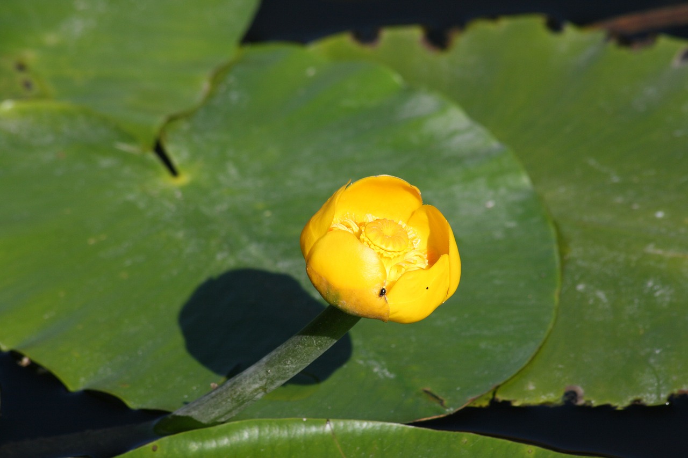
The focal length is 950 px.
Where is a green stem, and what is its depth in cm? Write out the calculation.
Location: (262, 374)
Edges: (159, 433), (356, 316)
Apparent span = sqrt((356 - 159)^2 + (433 - 316)^2) = 229 px
Real span ≈ 6.4 cm
Depth = focal length * real span / apparent span = 950 * 6.4 / 229 = 26.6 cm
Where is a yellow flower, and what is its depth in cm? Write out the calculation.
Location: (382, 251)
Edges: (312, 218), (456, 286)
Apparent span = sqrt((456 - 312)^2 + (286 - 218)^2) = 159 px
Real span ≈ 4.1 cm
Depth = focal length * real span / apparent span = 950 * 4.1 / 159 = 24.5 cm
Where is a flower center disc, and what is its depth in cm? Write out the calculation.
Location: (387, 235)
Edges: (365, 226), (408, 244)
Apparent span = sqrt((408 - 365)^2 + (244 - 226)^2) = 47 px
Real span ≈ 1.2 cm
Depth = focal length * real span / apparent span = 950 * 1.2 / 47 = 24.3 cm
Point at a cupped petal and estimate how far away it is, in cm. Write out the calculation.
Location: (437, 241)
Edges: (422, 206), (457, 286)
Apparent span = sqrt((457 - 422)^2 + (286 - 206)^2) = 87 px
Real span ≈ 2.4 cm
Depth = focal length * real span / apparent span = 950 * 2.4 / 87 = 26.2 cm
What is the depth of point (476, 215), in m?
0.347
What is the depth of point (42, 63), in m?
0.397
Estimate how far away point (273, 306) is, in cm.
31.7
